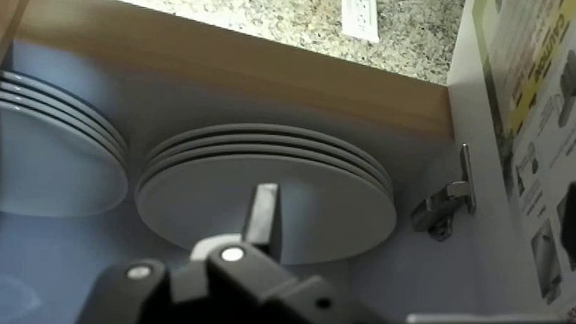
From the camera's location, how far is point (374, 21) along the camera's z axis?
971 millimetres

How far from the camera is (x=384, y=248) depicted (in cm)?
61.7

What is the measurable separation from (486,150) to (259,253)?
361mm

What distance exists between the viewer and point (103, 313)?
0.320 ft

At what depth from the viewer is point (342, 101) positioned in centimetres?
48.3

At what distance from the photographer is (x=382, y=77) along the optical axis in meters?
0.516

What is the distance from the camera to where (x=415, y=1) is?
3.399 feet

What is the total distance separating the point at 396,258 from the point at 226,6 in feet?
1.702

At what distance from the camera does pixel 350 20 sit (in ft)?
3.124

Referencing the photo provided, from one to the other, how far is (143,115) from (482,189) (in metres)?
0.303

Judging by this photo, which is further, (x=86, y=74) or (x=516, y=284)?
(x=86, y=74)

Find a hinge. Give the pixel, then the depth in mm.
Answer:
(448,203), 472 mm

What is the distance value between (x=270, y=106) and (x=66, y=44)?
0.168 m

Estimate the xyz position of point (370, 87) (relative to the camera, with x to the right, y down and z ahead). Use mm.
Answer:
(80, -73, 504)

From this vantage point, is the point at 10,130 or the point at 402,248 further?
the point at 402,248

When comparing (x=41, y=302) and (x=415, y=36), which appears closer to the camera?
(x=41, y=302)

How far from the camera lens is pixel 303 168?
1.534 ft

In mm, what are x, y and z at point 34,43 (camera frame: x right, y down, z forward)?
(-195, -92, 422)
